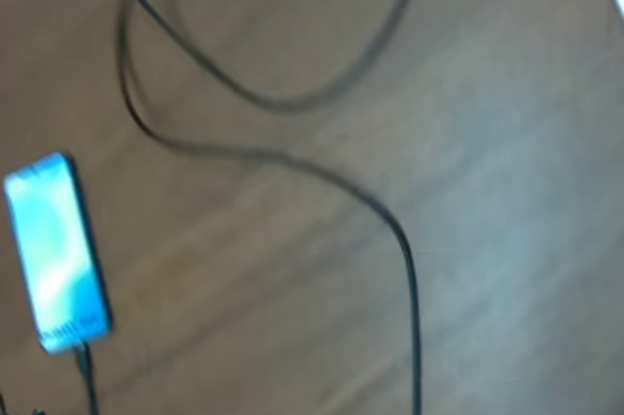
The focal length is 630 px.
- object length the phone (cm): 16.1
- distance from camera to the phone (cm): 53.6
